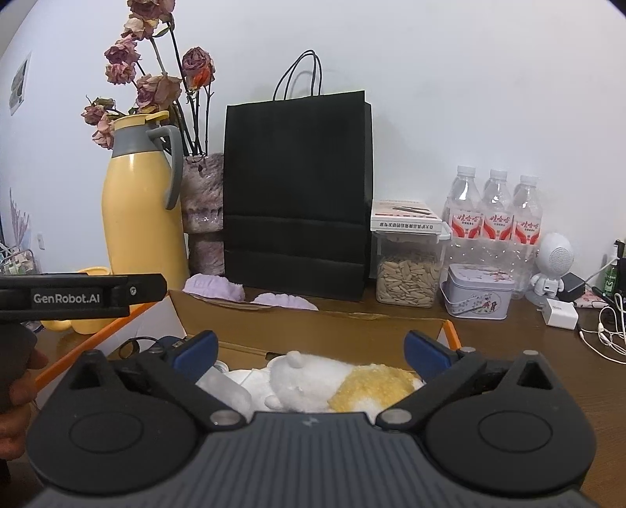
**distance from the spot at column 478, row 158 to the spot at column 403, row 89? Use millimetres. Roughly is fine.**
~182 mm.

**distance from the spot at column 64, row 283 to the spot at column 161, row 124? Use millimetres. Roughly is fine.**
~380 mm.

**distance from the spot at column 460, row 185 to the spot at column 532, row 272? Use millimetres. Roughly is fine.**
~220 mm.

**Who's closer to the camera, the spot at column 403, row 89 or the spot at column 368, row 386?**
The spot at column 368, row 386.

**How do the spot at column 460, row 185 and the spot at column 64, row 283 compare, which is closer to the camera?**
The spot at column 64, row 283.

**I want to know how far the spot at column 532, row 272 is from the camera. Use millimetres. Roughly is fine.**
~433 mm.

